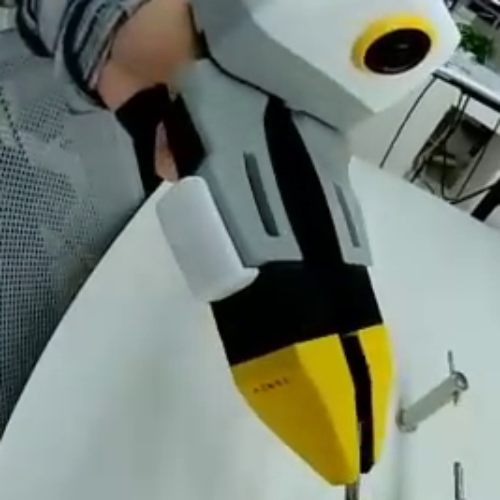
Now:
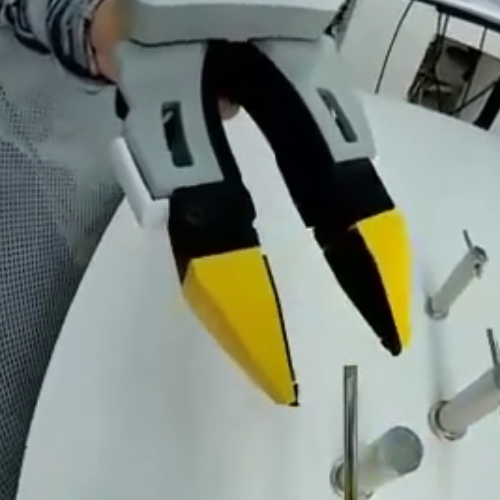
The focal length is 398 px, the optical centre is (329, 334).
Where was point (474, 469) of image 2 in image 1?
out of view
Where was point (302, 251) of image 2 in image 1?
hidden
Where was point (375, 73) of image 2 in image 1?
[385, 144]
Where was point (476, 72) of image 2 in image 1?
[485, 152]
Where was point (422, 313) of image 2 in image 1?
[393, 425]
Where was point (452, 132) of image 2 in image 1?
[449, 222]
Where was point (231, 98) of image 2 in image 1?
moved
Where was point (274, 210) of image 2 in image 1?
hidden
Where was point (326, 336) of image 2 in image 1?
hidden
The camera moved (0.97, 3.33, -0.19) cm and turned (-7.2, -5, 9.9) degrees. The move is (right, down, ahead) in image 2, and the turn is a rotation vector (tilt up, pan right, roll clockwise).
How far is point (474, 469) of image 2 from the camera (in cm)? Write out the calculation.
Same point in image 1: out of view, so can't triangulate
Estimated depth ≈ 21.7 cm
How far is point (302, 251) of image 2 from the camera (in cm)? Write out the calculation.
Same point in image 1: hidden, so can't triangulate
Estimated depth ≈ 27.3 cm
